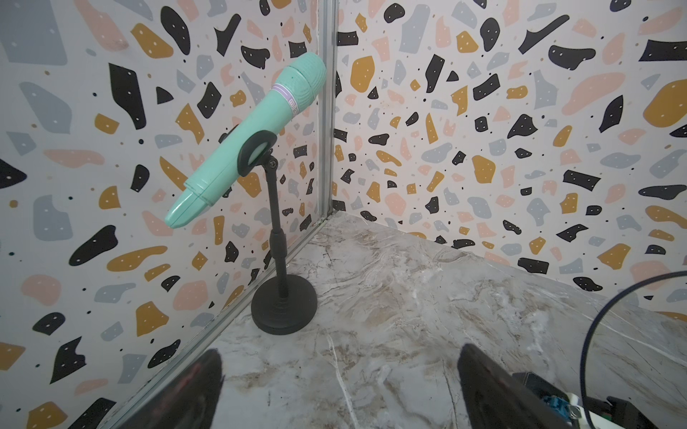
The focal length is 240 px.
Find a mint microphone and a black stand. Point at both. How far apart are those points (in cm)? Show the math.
Mint microphone: pixel (290, 97), depth ≈ 25.7 cm
Black stand: pixel (284, 298), depth ≈ 41.4 cm
Difference in the image plane ≈ 25.2 cm
Depth difference = 41.4 - 25.7 = 15.7 cm
Distance = sqrt(difference in the image plane^2 + depth difference^2) = sqrt(25.2^2 + 15.7^2) = 29.7 cm
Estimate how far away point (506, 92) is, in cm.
42.6
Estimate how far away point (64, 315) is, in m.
0.263
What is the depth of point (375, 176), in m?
0.610
